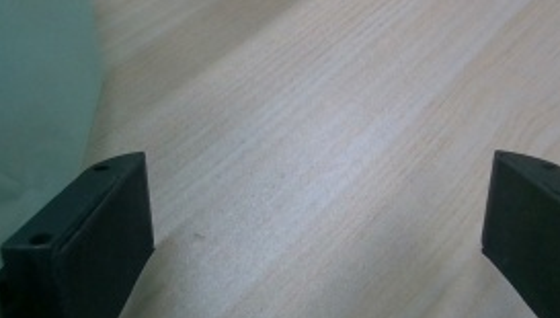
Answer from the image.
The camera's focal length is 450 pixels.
Input: Is pixel [15, 11] less than 7 centimetres away from where the picture was taken?
[A] No [B] Yes
Output: A
Input: Which is closer to where the photo was taken from, pixel [503, 290] or pixel [534, 181]?
[A] pixel [534, 181] [B] pixel [503, 290]
Output: A
Input: how far between pixel [503, 290] and pixel [253, 195]
[A] 63 centimetres [B] 30 centimetres [C] 14 centimetres [D] 7 centimetres
Output: D
Input: How far off is pixel [19, 273] from whoever took this picture?
[A] 6 centimetres [B] 22 centimetres [C] 3 centimetres [D] 12 centimetres
Output: A
Input: Is pixel [11, 263] or pixel [253, 195] the nearer one?
[A] pixel [11, 263] [B] pixel [253, 195]
Output: A
Input: What distance is pixel [66, 234] from the camera at?
[A] 1 centimetre [B] 3 centimetres [C] 7 centimetres [D] 2 centimetres
Output: C
